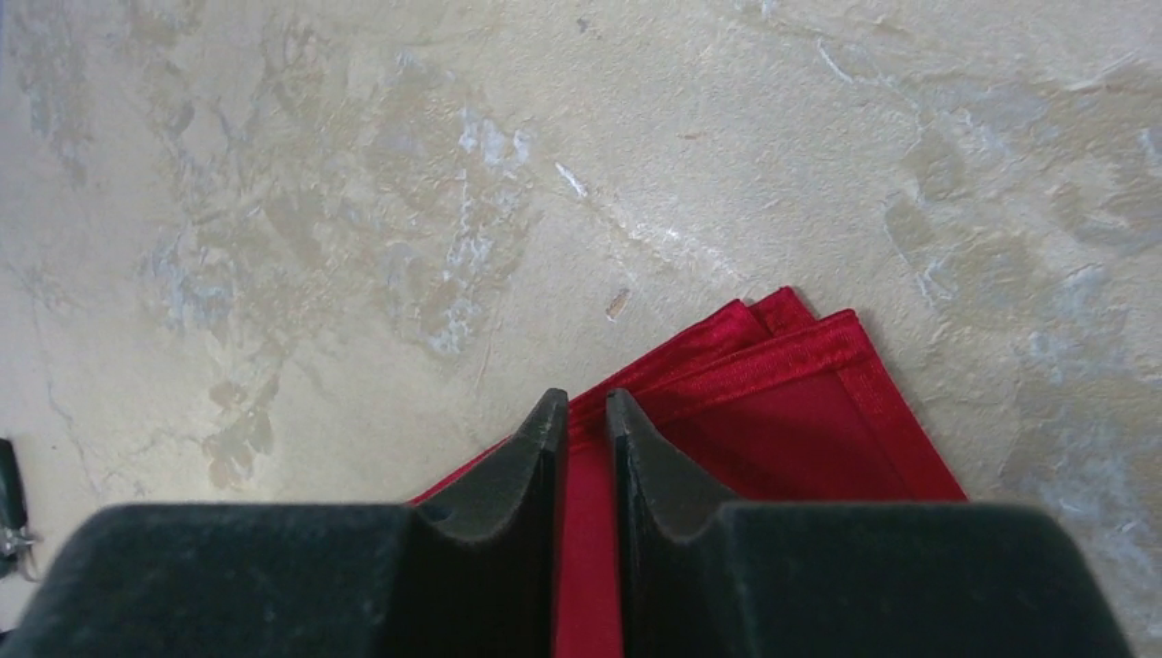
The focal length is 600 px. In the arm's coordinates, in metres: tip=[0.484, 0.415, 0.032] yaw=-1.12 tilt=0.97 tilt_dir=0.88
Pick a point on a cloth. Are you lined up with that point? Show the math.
Cloth: pixel (763, 390)
Where the gripper would land if lowered vertically: (607, 394)
Gap right in the image ≈ 0.042 m
Gap up in the image ≈ 0.004 m
Image right, in the arm's axes = (cos(yaw), sin(yaw)) = (cos(-1.12), sin(-1.12)) = (0.436, -0.900)
Image up, in the arm's axes = (-sin(yaw), cos(yaw)) = (0.900, 0.436)
Move = gap right · image right + gap up · image up = 0.042 · (0.436, -0.900) + 0.004 · (0.900, 0.436) = (0.022, -0.036) m
Goal = tip + move = (0.484, 0.415) + (0.022, -0.036) = (0.506, 0.379) m
Distance to move = √(0.022² + (-0.036)²) = 0.042 m
Lined up (within 0.02 m)? 0.042 ≥ 0.02, so no
